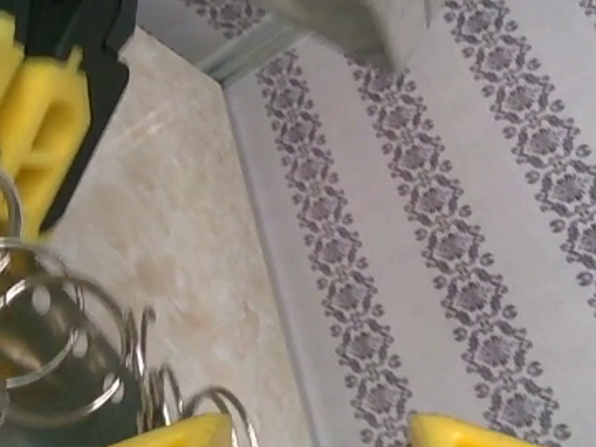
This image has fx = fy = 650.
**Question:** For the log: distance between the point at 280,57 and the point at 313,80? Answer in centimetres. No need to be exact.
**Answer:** Just about 8 cm.

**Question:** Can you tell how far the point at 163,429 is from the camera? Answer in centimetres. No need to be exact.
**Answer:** About 8 cm.

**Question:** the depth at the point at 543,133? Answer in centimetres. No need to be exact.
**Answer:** 68 cm from the camera.

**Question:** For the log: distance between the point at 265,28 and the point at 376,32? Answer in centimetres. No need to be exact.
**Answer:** Somewhere around 86 cm.

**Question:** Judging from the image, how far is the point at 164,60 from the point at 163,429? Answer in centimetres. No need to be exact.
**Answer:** Around 76 cm, point to point.

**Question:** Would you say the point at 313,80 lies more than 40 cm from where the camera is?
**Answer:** yes

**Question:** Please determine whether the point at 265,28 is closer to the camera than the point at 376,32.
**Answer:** no

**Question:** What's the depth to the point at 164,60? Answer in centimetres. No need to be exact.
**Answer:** About 80 cm.

